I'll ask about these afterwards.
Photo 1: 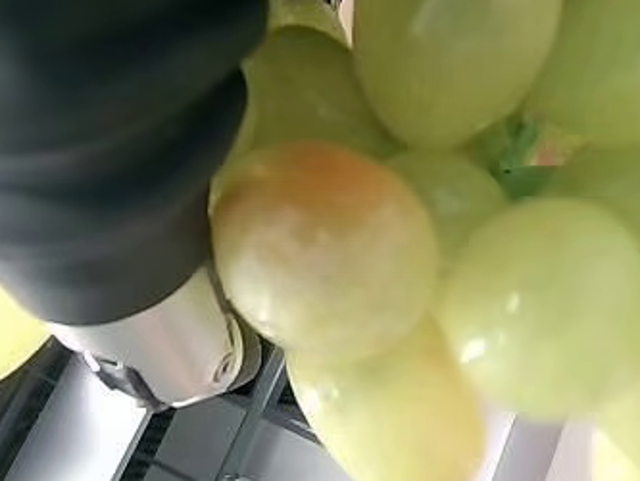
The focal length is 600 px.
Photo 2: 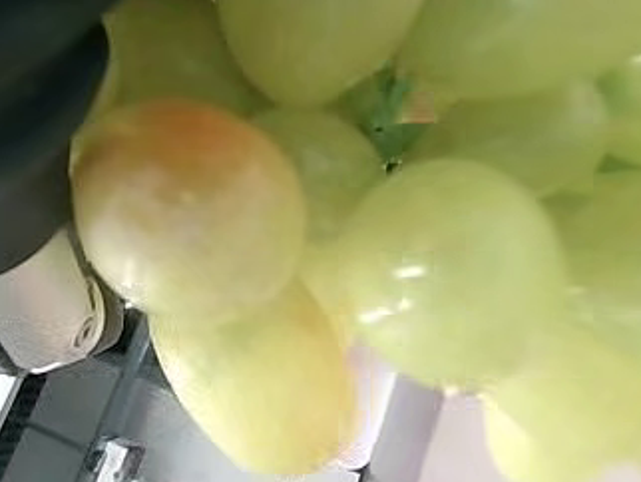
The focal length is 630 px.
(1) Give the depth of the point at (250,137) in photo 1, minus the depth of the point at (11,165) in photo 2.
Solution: 3.2 cm
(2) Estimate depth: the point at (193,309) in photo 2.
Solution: about 7.5 cm
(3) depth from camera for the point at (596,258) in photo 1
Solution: about 7.1 cm
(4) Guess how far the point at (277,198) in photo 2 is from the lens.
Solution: about 7.4 cm
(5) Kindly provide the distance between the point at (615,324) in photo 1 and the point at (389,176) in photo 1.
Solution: about 3.2 cm
